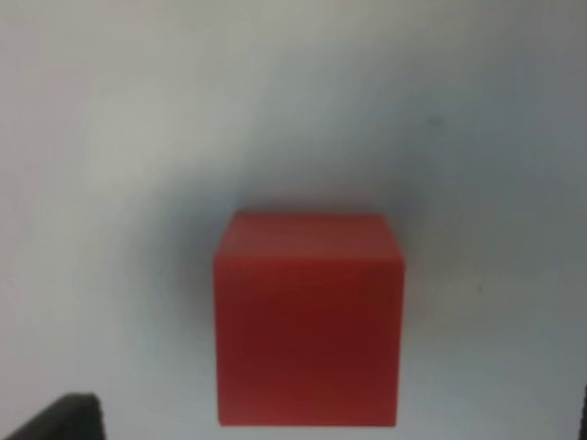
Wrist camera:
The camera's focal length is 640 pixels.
The fingertips will meet the red block after a gripper-frame move of 0 centimetres left, 2 centimetres up and 2 centimetres forward.
